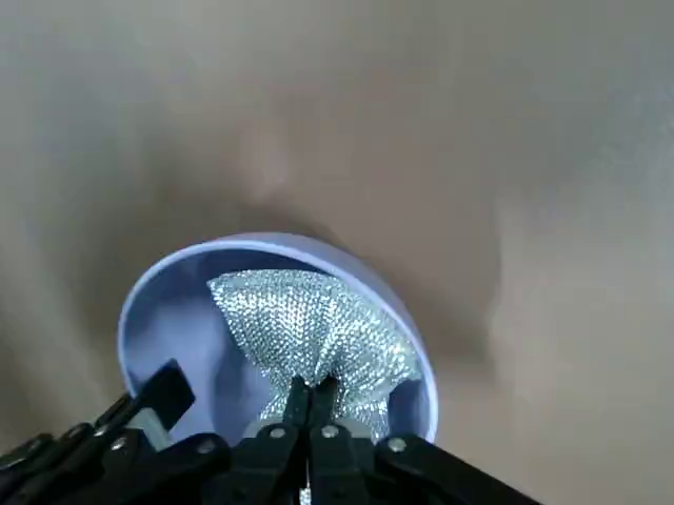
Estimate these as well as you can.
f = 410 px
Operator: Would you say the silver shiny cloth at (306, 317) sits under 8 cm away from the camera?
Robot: No
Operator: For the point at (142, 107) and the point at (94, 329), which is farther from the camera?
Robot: It's the point at (94, 329).
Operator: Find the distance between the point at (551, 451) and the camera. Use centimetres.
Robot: Roughly 22.6 cm from the viewpoint.
